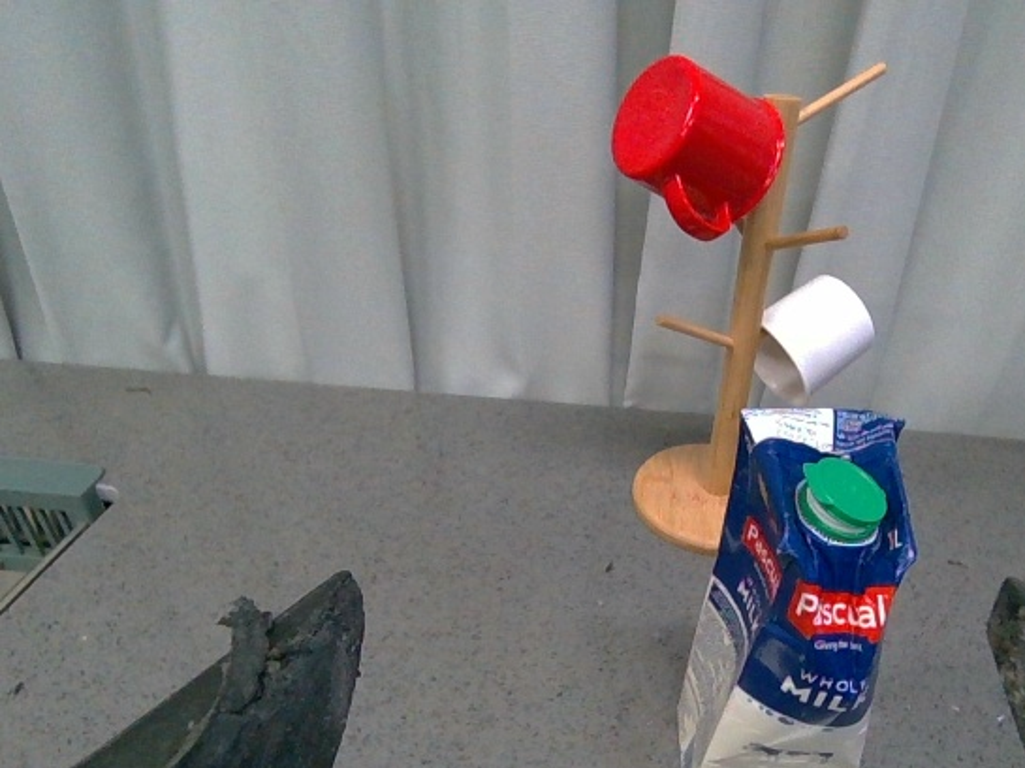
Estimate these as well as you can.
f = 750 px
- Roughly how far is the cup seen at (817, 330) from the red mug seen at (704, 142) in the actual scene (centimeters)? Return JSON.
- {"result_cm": 16.8}
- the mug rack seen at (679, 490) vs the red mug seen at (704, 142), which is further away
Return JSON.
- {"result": "mug rack"}
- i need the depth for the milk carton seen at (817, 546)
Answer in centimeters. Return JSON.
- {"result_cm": 27.2}
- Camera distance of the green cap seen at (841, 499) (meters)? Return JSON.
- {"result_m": 0.271}
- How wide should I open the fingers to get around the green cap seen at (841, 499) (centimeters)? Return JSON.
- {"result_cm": 3.0}
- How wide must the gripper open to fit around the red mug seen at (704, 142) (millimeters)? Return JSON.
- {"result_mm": 94}
